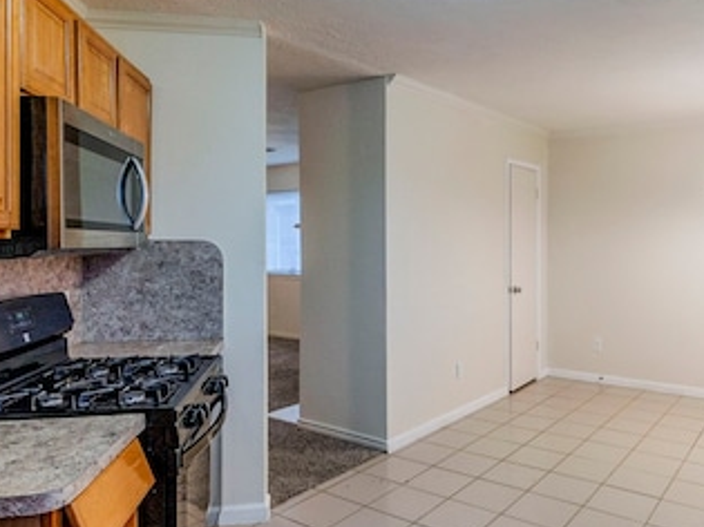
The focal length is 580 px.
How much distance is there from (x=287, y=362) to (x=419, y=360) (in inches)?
113

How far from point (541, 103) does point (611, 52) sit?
127 centimetres

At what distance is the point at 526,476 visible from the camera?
3305mm

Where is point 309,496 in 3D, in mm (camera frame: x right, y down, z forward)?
(-191, 1225, 3223)

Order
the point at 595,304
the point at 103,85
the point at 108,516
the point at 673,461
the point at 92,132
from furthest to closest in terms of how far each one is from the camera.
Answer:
the point at 595,304 → the point at 673,461 → the point at 103,85 → the point at 92,132 → the point at 108,516

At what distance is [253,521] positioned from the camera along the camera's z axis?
2.97 meters

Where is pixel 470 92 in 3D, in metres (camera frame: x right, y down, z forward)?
(0.87, -1.24, 4.02)

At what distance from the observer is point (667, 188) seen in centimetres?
470

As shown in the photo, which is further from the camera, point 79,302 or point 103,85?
point 79,302

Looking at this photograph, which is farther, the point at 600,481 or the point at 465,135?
the point at 465,135

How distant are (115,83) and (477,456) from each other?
2863 millimetres

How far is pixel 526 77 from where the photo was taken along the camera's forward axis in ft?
11.6

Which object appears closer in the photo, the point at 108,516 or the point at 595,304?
the point at 108,516

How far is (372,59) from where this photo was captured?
10.8 feet

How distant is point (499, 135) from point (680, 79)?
1607mm

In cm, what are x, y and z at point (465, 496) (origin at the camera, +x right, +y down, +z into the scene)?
(63, 123, 312)

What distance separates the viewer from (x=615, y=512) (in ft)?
9.29

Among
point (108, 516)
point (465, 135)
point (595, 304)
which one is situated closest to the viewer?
point (108, 516)

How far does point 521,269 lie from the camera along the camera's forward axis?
514 cm

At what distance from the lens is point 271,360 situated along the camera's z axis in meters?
6.69

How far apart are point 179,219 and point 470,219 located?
2363 mm

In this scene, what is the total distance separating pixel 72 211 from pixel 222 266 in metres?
1.05

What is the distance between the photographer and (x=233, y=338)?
2.89 metres
